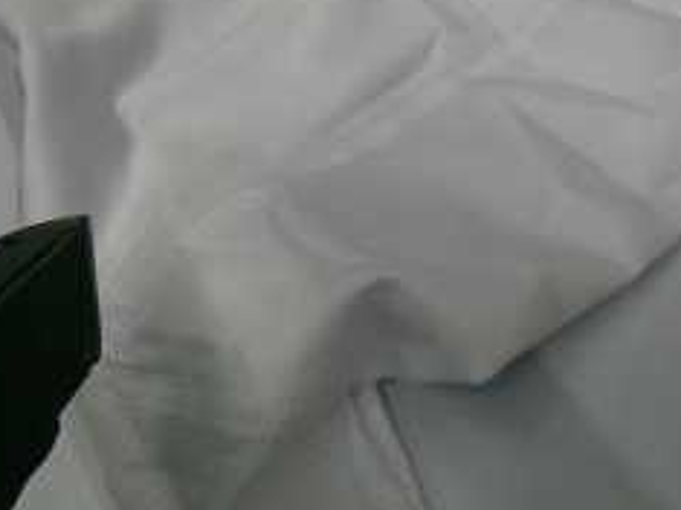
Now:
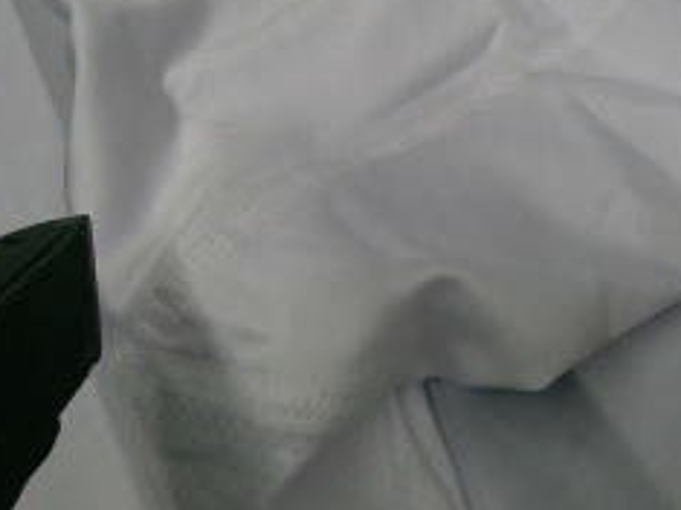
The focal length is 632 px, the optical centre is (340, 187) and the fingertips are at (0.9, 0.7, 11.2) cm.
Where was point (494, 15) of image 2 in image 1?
[433, 27]
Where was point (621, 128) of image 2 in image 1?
[557, 129]
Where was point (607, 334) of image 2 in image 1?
[547, 328]
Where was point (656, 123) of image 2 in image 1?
[590, 122]
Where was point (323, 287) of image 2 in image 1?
[269, 296]
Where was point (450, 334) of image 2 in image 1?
[393, 335]
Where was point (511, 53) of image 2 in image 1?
[451, 62]
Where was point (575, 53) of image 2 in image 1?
[512, 59]
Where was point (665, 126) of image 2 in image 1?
[598, 124]
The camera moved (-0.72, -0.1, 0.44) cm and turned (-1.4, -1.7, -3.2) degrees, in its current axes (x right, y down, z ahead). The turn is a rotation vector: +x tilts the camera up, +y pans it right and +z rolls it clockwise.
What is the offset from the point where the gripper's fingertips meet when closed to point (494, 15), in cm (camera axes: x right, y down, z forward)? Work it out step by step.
Match in image 1: (433, 27)
Lens distortion: small
With the camera's turn undone = (433, 27) rotated by (1.4, 1.7, 3.2) degrees = (462, 16)
Parallax in x = 462 - 494 = -32 px
Pixels from centre = 462 - 340 = 122 px
Depth = (focal length * move right - pixels from centre * move ahead) / parallax = (632 * (-0.72) - 122 * 0.44) / (-32) = (-455.04 - 53.68) / (-32) = -508.72 / (-32) = 15.9 cm
Right of the camera = (x - centre x) * depth / focal length = (494 - 340) * 15.9 / 632 = 3.9 cm
Down from the camera = (y - centre y) * depth / focal length = (15 - 187) * 15.9 / 632 = -4.3 cm
From the fingertips = (right, down, depth) - fingertips = (3.9, -4.3, 15.9) - (0.9, 0.7, 11.2) = (3.0, -5.0, 4.7) cm
Would closing now pinch that exact spot? no
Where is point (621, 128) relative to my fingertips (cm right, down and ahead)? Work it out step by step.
Match in image 1: (557, 129)
Lens distortion: small
With the camera's turn undone = (557, 129) rotated by (1.4, 1.7, 3.2) degrees = (582, 126)
Parallax in x = 582 - 621 = -39 px
Pixels from centre = 582 - 340 = 242 px
Depth = (focal length * move right - pixels from centre * move ahead) / parallax = (632 * (-0.72) - 242 * 0.44) / (-39) = (-455.04 - 106.48) / (-39) = -561.52 / (-39) = 14.4 cm
Right of the camera = (x - centre x) * depth / focal length = (621 - 340) * 14.4 / 632 = 6.4 cm
Down from the camera = (y - centre y) * depth / focal length = (128 - 187) * 14.4 / 632 = -1.3 cm
From the fingertips = (right, down, depth) - fingertips = (6.4, -1.3, 14.4) - (0.9, 0.7, 11.2) = (5.5, -2.0, 3.2) cm
Would closing now pinch that exact spot? no
